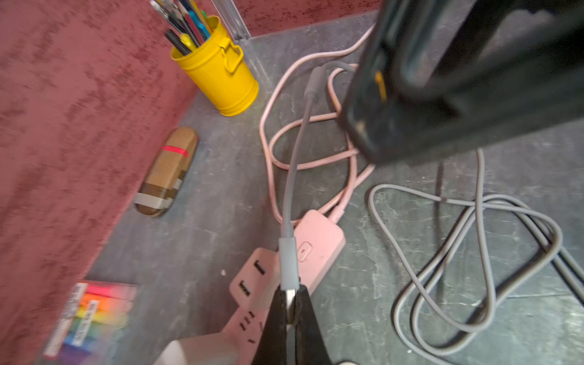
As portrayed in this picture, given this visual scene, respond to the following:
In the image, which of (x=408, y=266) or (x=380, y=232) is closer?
(x=408, y=266)

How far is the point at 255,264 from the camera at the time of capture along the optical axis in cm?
16.1

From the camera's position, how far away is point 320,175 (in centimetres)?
25.8

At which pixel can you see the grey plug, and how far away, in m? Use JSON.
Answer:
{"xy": [287, 265], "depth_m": 0.090}

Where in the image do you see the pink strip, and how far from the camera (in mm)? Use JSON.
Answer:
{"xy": [318, 234], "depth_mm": 199}

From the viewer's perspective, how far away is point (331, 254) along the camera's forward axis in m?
0.190

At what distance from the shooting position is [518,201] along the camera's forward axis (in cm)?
17.2

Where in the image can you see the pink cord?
[263,126]

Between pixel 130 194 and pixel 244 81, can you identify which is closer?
pixel 244 81

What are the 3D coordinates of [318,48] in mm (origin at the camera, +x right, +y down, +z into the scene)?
(52, -228, 376)

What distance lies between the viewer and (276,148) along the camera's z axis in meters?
0.308

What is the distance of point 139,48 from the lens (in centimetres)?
39.7

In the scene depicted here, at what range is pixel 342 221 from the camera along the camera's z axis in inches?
8.79

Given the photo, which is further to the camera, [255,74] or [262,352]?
[255,74]

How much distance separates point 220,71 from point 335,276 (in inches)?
12.43

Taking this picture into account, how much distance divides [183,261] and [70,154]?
0.870 ft

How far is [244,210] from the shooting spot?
0.283 metres

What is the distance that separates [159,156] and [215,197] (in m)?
0.133

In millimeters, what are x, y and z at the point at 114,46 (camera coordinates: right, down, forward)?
(-314, -225, 366)

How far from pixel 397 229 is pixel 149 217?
0.386 metres
